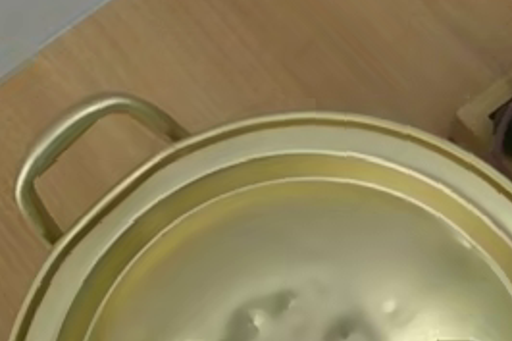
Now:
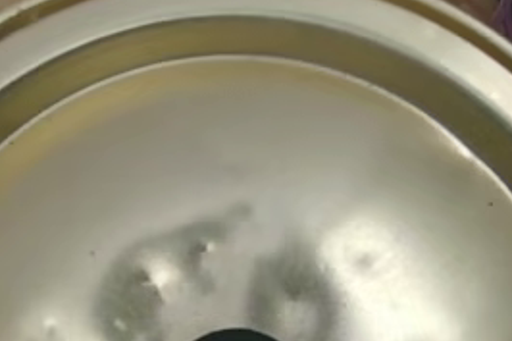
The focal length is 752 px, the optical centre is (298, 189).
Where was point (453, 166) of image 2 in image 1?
[447, 255]
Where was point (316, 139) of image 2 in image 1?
[354, 235]
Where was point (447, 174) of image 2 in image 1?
[443, 260]
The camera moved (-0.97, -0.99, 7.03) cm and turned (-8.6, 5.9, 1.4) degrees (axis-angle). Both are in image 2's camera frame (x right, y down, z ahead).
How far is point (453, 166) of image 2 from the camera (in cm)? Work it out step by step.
Match in image 1: (447, 255)
Lens distortion: small
With the camera's turn undone = (447, 255) rotated by (8.6, -5.9, -1.4) degrees = (368, 139)
Shift in x = 368 - 453 = -85 px
Pixels from centre = 368 - 298 = 70 px
Depth = (focal length * move right - pixels from centre * move ahead) / shift = (752 * (-0.97) - 70 * 7.03) / (-85) = (-729.44 - 492.1) / (-85) = -1221.54 / (-85) = 14.4 cm
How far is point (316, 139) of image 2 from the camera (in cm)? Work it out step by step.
Match in image 1: (354, 235)
Lens distortion: small
With the camera's turn undone = (354, 235) rotated by (8.6, -5.9, -1.4) degrees = (276, 121)
Shift in x = 276 - 316 = -40 px
Pixels from centre = 276 - 298 = -22 px
Depth = (focal length * move right - pixels from centre * move ahead) / shift = (752 * (-0.97) - (-22) * 7.03) / (-40) = (-729.44 - (-154.66)) / (-40) = -574.78 / (-40) = 14.4 cm
